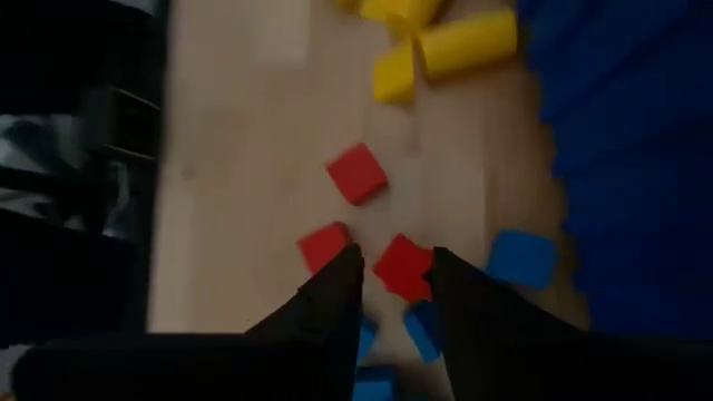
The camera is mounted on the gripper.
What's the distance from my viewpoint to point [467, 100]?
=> 256 mm
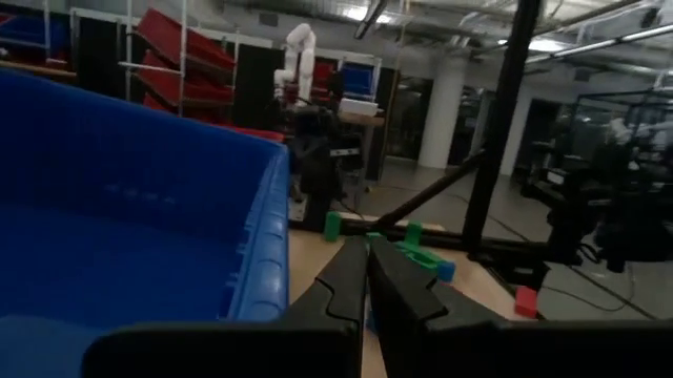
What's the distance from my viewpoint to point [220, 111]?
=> 3702 mm
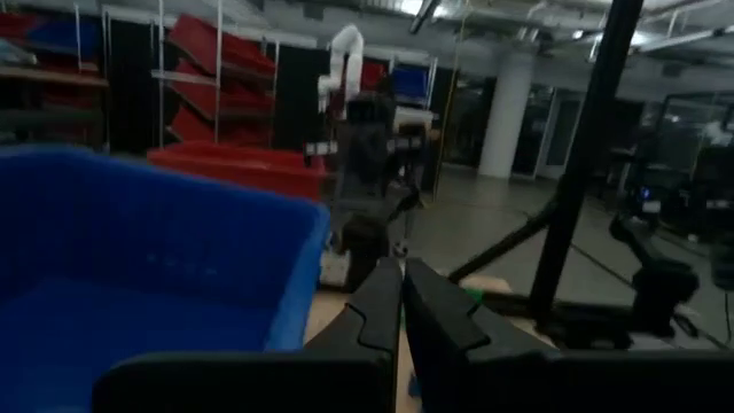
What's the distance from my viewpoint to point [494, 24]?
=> 5546 mm
